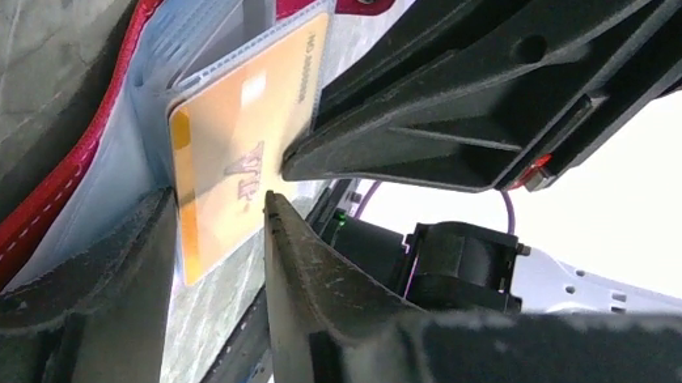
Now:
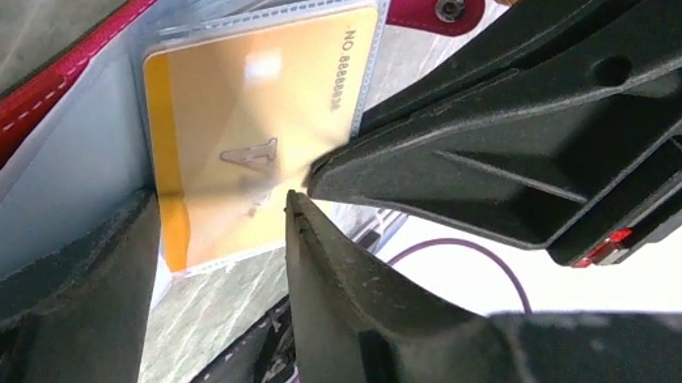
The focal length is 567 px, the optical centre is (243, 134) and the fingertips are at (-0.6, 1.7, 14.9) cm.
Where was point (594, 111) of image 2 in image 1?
[521, 77]
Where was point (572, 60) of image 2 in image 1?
[497, 41]
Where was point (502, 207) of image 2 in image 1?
[452, 158]
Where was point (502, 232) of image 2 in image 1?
[453, 181]
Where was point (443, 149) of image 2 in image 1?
[395, 126]
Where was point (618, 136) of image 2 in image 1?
[543, 95]
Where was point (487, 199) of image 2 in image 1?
[438, 155]
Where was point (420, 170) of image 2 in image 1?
[377, 145]
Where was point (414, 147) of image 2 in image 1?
[370, 129]
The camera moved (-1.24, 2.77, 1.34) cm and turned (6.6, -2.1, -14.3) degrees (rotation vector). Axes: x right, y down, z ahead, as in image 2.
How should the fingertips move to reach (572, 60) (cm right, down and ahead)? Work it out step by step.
In image 1: (497, 41)
Lens distortion: small
With the camera's turn undone = (497, 41) rotated by (-6.6, 2.1, 14.3) degrees = (528, 174)
Disparity in y = 174 − 60 = 114 px
Pixels from centre = 174 − 134 = 40 px
Depth = (focal length × move down − pixels from centre × move ahead) / disparity = (567 × 2.77 − 40 × 1.34) / 114 = (1570.59 − 53.6) / 114 = 1516.99 / 114 = 13.3 cm
Right of the camera = (x − centre x) × depth / focal length = (572 − 243) × 13.3 / 567 = 7.7 cm
Down from the camera = (y − centre y) × depth / focal length = (60 − 134) × 13.3 / 567 = -1.7 cm
From the fingertips = (right, down, depth) − fingertips = (7.7, -1.7, 13.3) − (-0.6, 1.7, 14.9) = (8.3, -3.4, -1.6) cm
Is that point where the fingertips would close? no
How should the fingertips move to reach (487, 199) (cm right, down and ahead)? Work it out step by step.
In image 1: (438, 155)
Lens distortion: small
With the camera's turn undone = (438, 155) rotated by (-6.6, 2.1, 14.3) degrees = (445, 273)
Disparity in y = 273 − 199 = 74 px
Pixels from centre = 273 − 134 = 139 px
Depth = (focal length × move down − pixels from centre × move ahead) / disparity = (567 × 2.77 − 139 × 1.34) / 74 = (1570.59 − 186.26) / 74 = 1384.33 / 74 = 18.7 cm
Right of the camera = (x − centre x) × depth / focal length = (487 − 243) × 18.7 / 567 = 8.0 cm
Down from the camera = (y − centre y) × depth / focal length = (199 − 134) × 18.7 / 567 = 2.1 cm
From the fingertips = (right, down, depth) − fingertips = (8.0, 2.1, 18.7) − (-0.6, 1.7, 14.9) = (8.6, 0.4, 3.8) cm
Is that point where the fingertips would close? no
